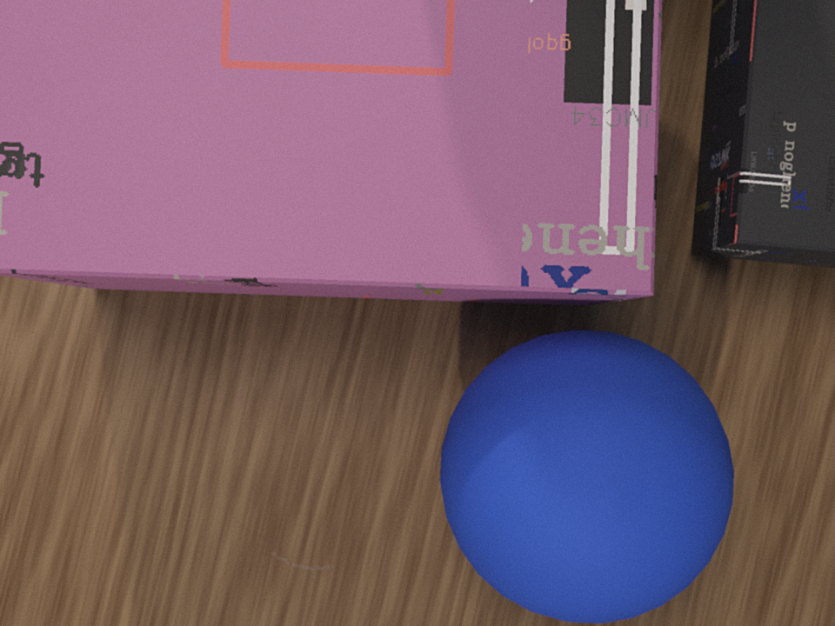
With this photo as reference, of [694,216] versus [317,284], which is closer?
[317,284]

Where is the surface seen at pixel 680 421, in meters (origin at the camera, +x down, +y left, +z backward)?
(0.023, -0.055, -0.220)

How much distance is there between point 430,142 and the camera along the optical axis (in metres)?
0.203

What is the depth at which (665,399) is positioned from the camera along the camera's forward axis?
8.70 inches

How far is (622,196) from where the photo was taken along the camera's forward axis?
203 mm

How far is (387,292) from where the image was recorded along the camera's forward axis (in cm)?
23.5

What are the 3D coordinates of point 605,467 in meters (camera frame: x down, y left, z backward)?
(0.031, -0.038, -0.212)

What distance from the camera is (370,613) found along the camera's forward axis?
277 millimetres

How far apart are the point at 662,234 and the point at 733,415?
0.051 metres

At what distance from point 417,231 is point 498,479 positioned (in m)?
0.056

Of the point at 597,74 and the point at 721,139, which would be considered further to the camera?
the point at 721,139

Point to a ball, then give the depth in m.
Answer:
[586, 476], 0.212 m

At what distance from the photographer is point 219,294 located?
10.96 inches

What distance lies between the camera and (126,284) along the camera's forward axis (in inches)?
9.50

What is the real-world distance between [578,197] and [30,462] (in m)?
0.164

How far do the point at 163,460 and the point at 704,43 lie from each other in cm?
18.1

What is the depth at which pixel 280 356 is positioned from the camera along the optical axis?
0.278 meters

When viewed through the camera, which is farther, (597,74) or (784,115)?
(784,115)
